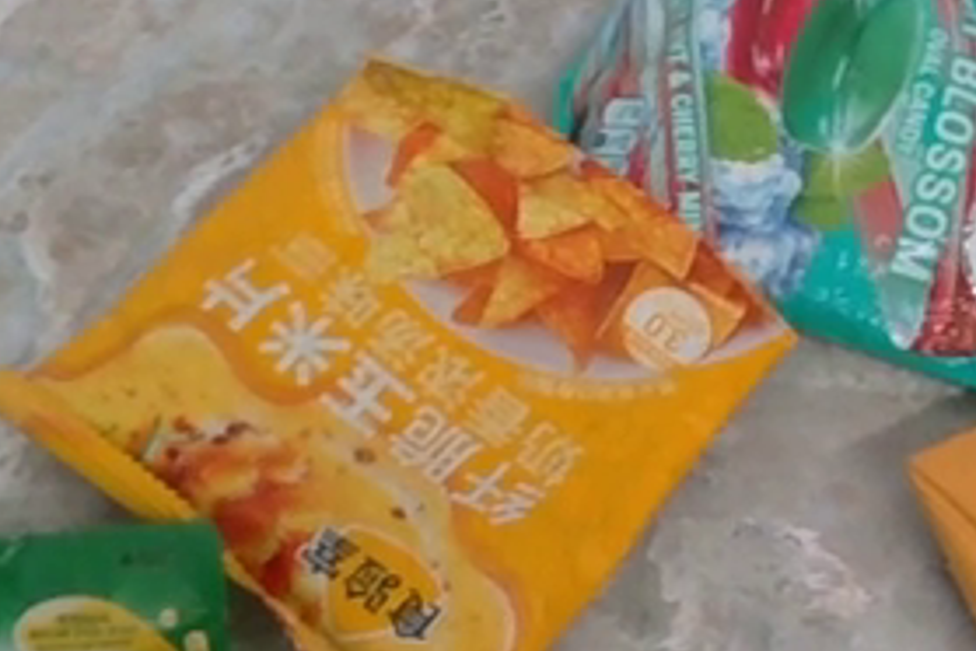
### In a horizontally flipped copy of this image, which side of the yellow chip packet near (432, 362) would the teal packet near (876, 134) be on, left or right?
Left.

### If the teal packet near (876, 134) tows the yellow chip packet near (432, 362) behind it, which way is the pair heading in the image, left or right?
Right.

